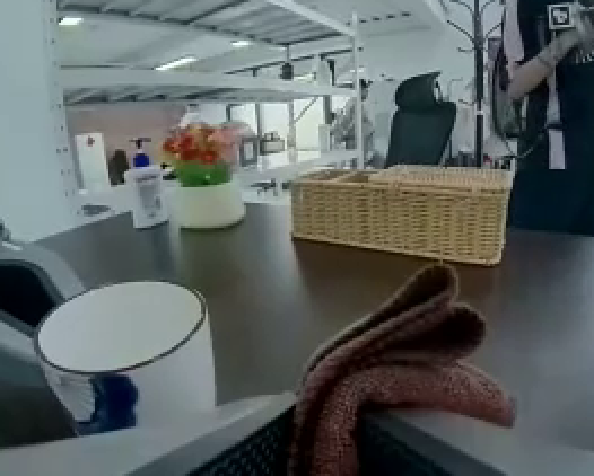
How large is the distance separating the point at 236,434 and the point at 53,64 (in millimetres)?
1019

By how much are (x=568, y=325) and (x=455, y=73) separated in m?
5.266

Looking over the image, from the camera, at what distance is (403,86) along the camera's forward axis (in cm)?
152.8

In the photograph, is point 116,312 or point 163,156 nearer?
point 116,312

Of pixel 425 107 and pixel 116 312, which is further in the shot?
pixel 425 107

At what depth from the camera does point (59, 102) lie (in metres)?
0.774

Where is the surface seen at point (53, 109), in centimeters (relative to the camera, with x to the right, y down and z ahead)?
(-62.4, -31.7, 74.3)

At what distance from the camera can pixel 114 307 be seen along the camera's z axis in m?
0.165

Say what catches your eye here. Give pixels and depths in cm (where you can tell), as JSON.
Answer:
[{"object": "cloth", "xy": [348, 443], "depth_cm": 8.6}, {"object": "mug", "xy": [129, 350]}]

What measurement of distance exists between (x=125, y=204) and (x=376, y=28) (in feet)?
17.217

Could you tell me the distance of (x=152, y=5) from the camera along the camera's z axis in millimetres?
1367

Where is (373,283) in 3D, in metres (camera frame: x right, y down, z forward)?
(0.085, 0.051, 0.368)

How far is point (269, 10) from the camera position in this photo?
1608 millimetres

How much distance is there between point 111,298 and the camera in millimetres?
168

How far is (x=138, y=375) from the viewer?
0.399 feet

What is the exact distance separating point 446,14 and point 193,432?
573.3 centimetres

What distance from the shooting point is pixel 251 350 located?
10.84 inches

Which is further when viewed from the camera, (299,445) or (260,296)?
(260,296)
